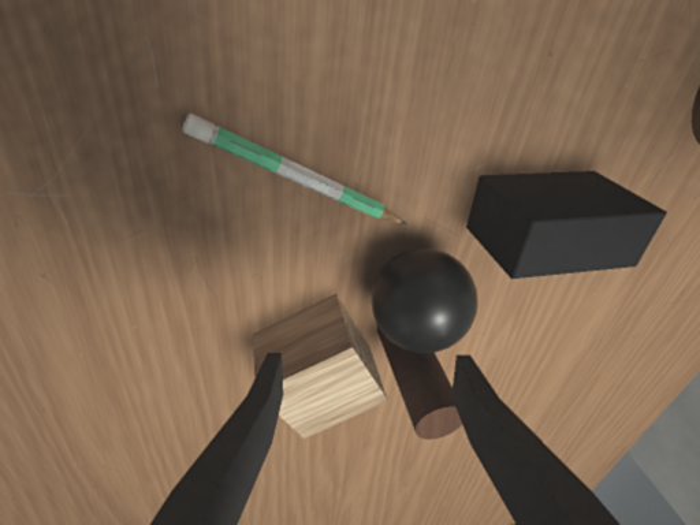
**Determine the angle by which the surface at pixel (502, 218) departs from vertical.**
0 deg

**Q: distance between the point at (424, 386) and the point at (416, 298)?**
2.1 inches

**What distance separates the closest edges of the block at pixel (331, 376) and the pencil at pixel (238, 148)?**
2.2 inches

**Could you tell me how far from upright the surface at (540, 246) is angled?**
90 deg

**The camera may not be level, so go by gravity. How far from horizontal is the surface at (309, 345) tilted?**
90 deg

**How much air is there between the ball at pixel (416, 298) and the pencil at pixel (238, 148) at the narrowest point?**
0.5 inches

